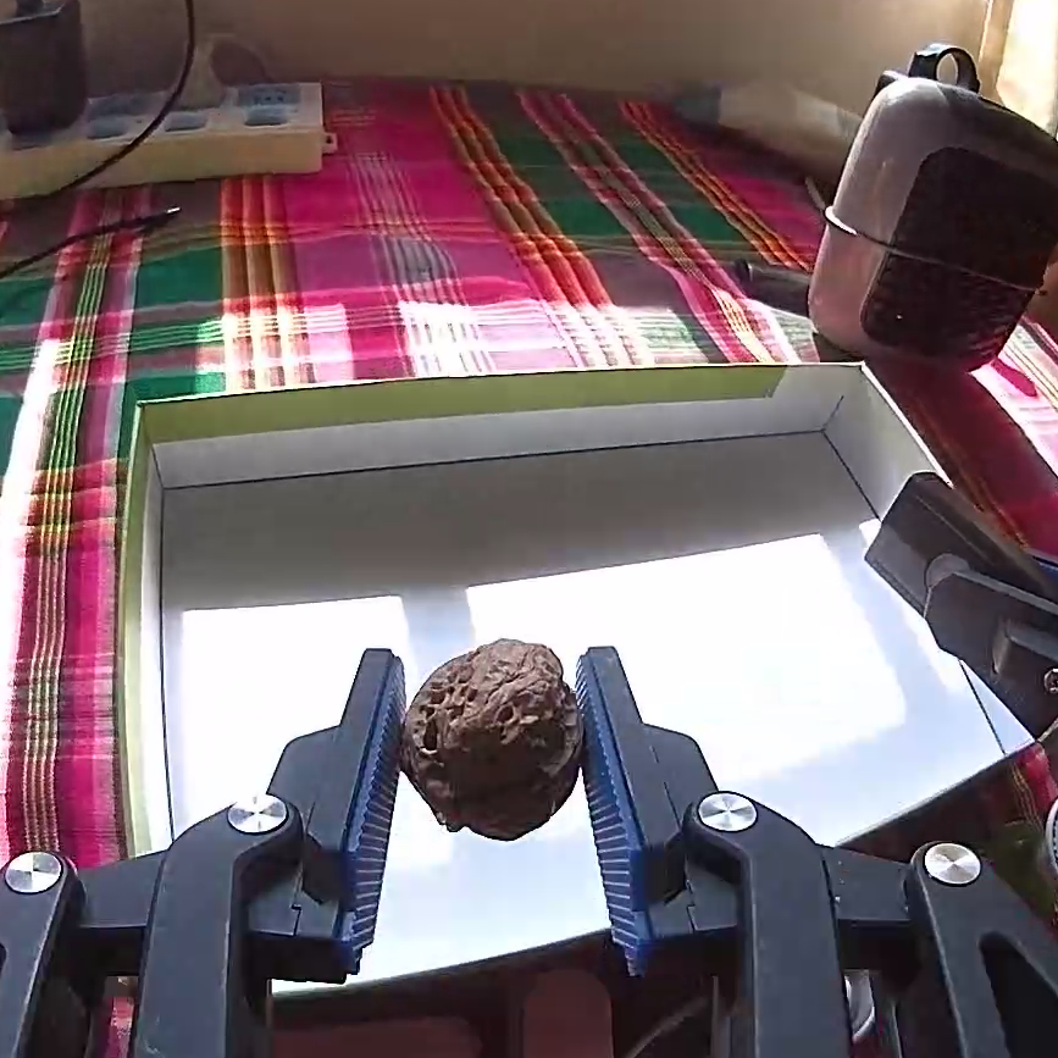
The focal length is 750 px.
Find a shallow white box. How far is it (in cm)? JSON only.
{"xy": [489, 432], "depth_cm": 22.5}
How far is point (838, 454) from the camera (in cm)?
26.3
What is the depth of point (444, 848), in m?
0.155
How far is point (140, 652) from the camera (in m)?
0.152
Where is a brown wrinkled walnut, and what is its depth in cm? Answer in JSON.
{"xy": [492, 740], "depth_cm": 9.8}
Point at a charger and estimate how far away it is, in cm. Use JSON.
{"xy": [43, 67], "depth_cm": 28.8}
